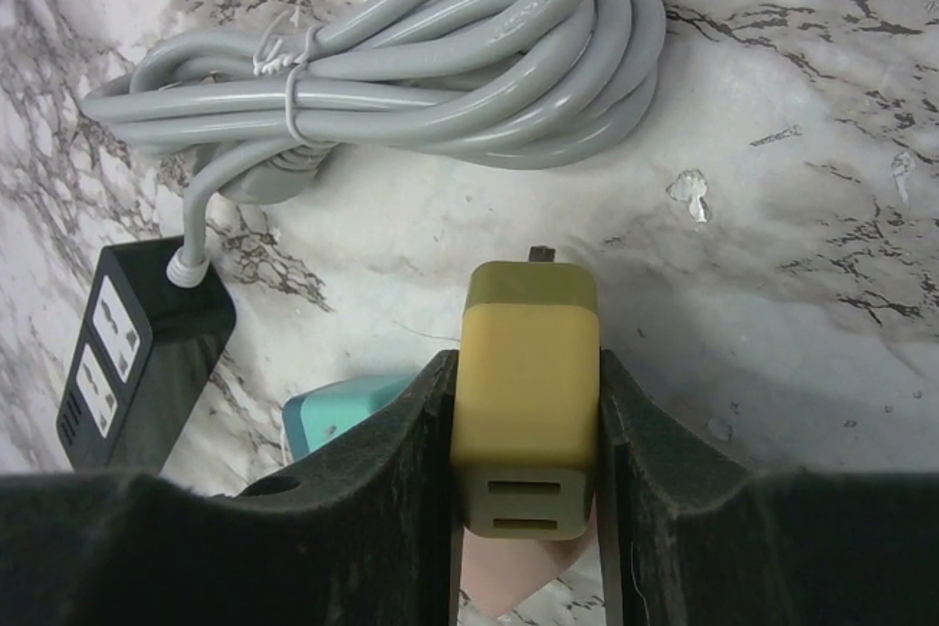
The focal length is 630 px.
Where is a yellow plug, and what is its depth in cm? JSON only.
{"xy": [525, 420], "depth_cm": 11.5}
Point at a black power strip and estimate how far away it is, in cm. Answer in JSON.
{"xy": [157, 327], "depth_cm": 23.2}
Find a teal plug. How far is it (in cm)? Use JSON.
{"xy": [331, 409], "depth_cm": 18.2}
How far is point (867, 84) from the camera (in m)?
0.111
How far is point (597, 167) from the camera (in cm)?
14.6
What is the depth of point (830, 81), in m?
0.115
